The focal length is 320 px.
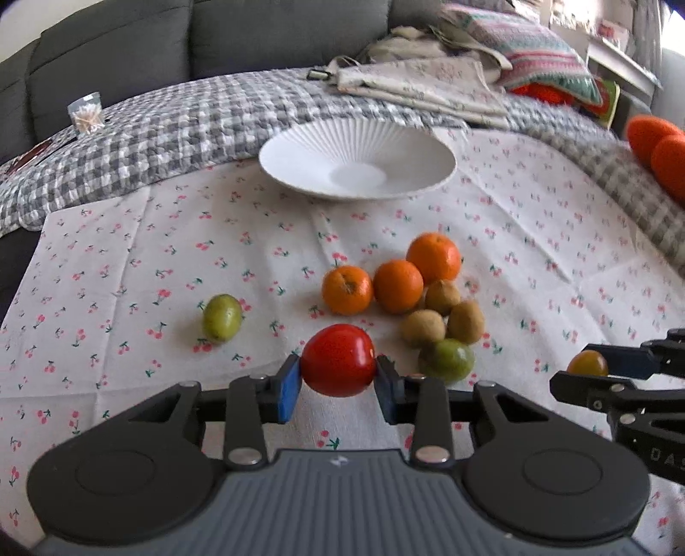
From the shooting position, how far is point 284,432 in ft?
0.545

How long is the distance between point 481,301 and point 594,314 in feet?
0.382

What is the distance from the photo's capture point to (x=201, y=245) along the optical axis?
11.02 inches

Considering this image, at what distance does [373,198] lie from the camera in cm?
25.2

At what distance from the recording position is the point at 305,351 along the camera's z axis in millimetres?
138

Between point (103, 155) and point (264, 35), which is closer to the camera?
point (103, 155)

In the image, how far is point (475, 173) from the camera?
36.9 centimetres

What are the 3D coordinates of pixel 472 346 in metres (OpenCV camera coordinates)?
(0.091, 0.041, 0.201)

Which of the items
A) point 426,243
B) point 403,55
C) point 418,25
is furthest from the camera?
point 418,25

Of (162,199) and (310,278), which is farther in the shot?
(162,199)

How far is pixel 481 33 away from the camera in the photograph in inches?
20.19

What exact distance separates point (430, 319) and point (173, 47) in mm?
954

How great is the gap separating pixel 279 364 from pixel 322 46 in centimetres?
85.1

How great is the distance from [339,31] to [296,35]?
4.68 inches

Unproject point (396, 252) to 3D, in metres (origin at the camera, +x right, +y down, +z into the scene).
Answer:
(0.049, -0.030, 0.267)

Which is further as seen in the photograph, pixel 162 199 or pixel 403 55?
pixel 403 55

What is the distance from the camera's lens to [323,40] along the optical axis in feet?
2.204

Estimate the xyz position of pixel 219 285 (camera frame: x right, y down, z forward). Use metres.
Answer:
(-0.095, -0.002, 0.245)

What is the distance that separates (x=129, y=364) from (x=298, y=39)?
0.862 m

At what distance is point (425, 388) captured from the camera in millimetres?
91

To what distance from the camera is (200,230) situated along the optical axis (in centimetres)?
29.3

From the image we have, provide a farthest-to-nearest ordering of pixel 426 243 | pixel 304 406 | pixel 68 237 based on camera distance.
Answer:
pixel 68 237
pixel 426 243
pixel 304 406

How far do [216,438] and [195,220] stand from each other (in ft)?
0.736
